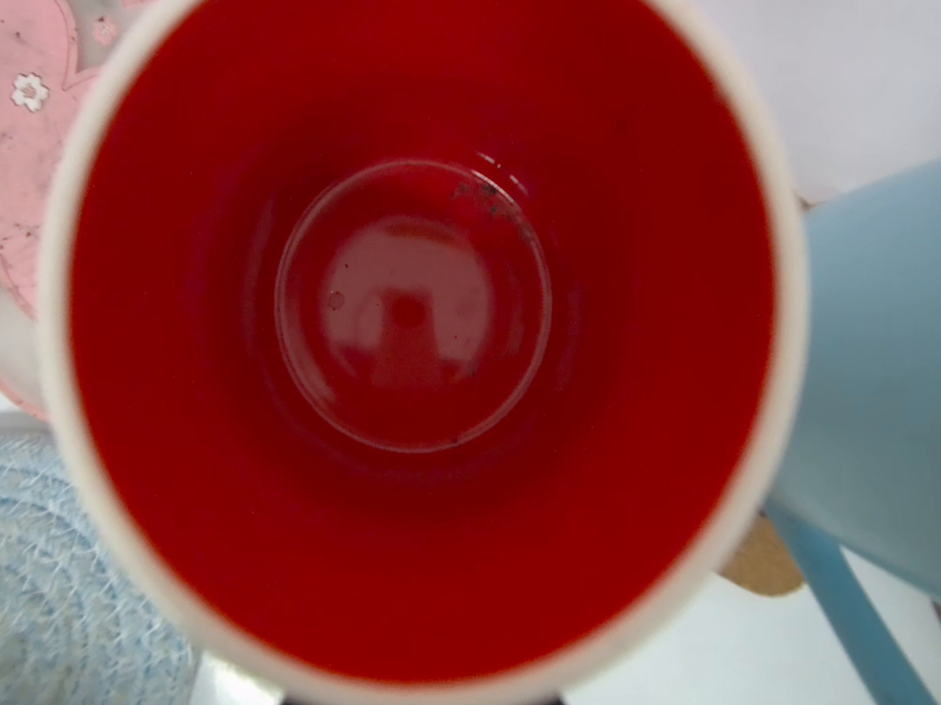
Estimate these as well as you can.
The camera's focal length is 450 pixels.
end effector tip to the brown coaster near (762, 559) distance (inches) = 4.7
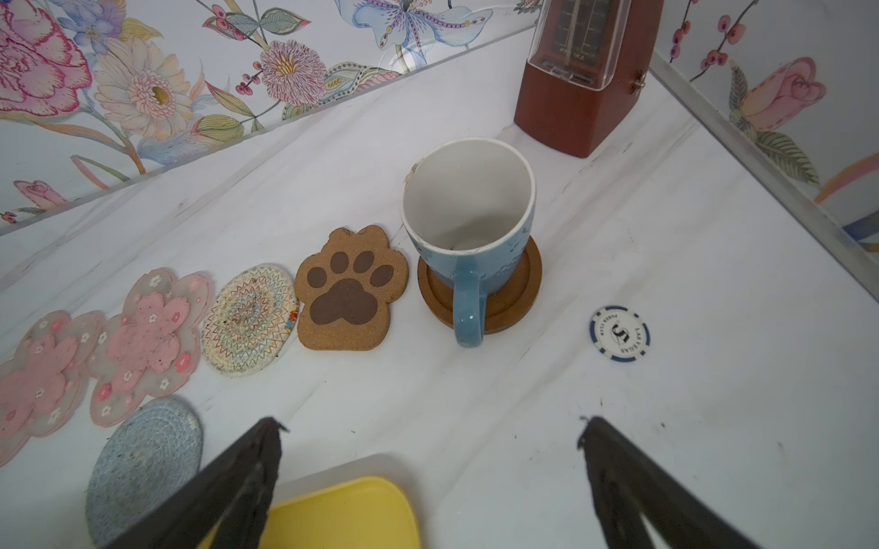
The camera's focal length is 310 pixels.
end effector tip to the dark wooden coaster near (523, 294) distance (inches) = 7.1
